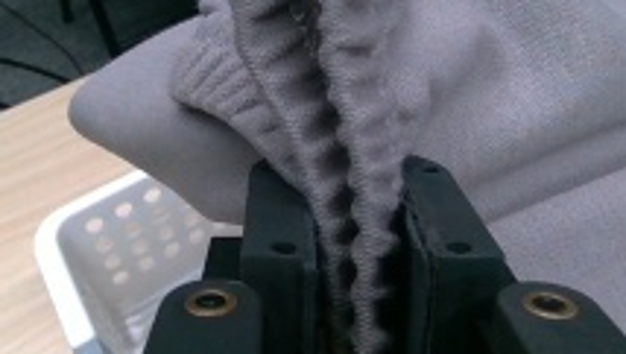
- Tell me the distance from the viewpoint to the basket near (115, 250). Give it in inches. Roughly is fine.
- 12 in
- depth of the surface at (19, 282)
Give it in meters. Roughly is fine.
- 0.35 m
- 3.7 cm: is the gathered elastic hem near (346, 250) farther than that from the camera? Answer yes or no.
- Yes
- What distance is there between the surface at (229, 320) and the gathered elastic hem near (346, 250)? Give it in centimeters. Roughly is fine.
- 3 cm
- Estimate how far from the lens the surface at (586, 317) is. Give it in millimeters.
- 69 mm
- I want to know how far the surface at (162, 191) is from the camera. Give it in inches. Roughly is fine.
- 12 in
